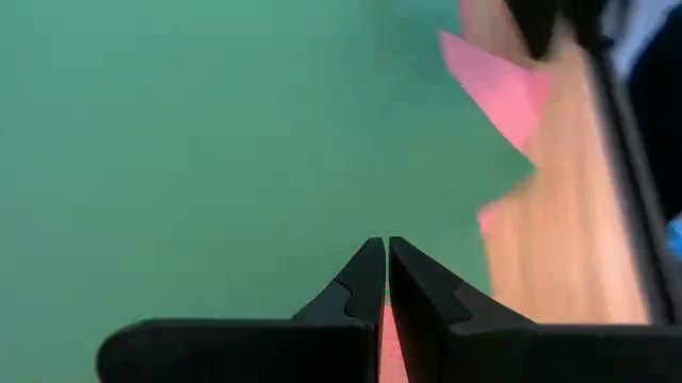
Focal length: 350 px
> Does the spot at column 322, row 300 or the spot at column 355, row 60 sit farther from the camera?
spot at column 355, row 60
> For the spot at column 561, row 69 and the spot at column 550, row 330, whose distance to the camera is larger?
spot at column 561, row 69
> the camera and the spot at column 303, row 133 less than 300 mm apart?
yes
